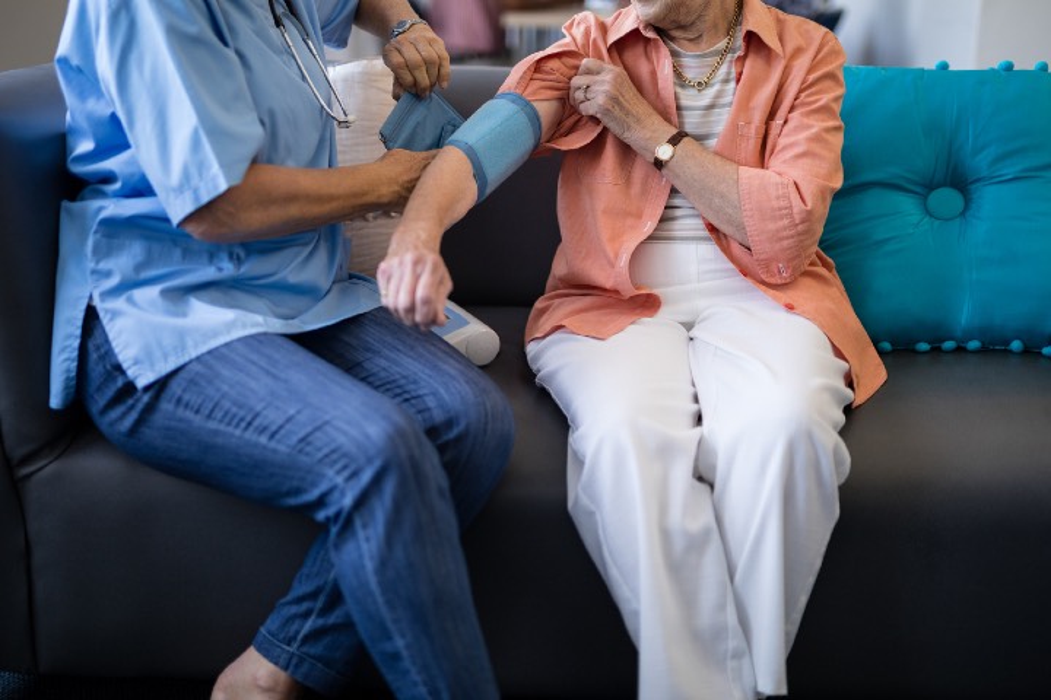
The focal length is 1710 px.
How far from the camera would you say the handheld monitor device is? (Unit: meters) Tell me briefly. 2.13 metres.
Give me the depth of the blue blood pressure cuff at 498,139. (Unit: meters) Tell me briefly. Somewhere near 2.02 metres.
